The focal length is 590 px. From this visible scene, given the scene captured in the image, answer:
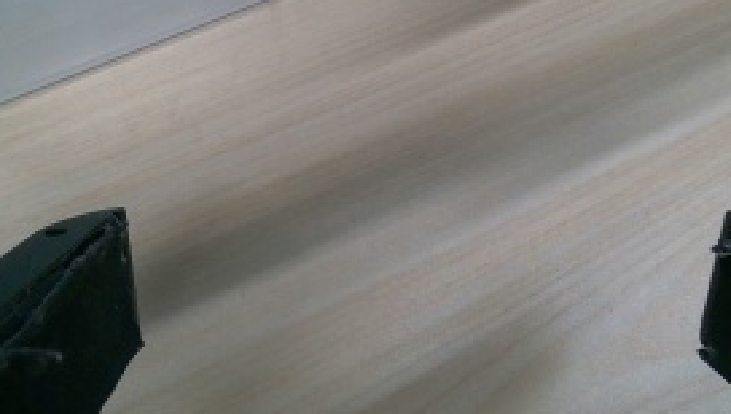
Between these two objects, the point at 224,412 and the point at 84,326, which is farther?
the point at 224,412

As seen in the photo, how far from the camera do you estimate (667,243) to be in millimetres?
135

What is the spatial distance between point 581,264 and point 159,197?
0.318 feet

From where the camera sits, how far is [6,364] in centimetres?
6.3

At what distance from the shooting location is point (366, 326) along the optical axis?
127mm

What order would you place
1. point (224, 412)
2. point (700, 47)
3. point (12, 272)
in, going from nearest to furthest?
point (12, 272)
point (224, 412)
point (700, 47)

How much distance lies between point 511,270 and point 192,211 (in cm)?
7.3

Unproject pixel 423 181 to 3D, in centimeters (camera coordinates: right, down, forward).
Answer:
(1.3, -0.6, 13.6)

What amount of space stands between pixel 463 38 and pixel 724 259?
8.3 cm

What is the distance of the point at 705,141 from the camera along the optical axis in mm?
142

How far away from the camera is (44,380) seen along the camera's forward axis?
0.07 metres

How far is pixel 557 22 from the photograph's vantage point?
0.15 meters

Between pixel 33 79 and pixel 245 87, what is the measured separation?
0.162 feet

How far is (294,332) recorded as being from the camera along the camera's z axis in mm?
126

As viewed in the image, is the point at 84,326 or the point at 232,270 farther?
the point at 232,270

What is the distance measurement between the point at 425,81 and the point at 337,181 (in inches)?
1.31

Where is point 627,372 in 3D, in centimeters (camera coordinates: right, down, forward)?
(5.7, 3.6, 12.8)

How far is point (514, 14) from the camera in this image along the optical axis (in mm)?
147

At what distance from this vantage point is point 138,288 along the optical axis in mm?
126

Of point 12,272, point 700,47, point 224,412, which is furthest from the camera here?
point 700,47

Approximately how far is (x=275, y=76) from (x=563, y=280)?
82 mm

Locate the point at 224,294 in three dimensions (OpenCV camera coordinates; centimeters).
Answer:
(-3.1, 1.9, 12.7)
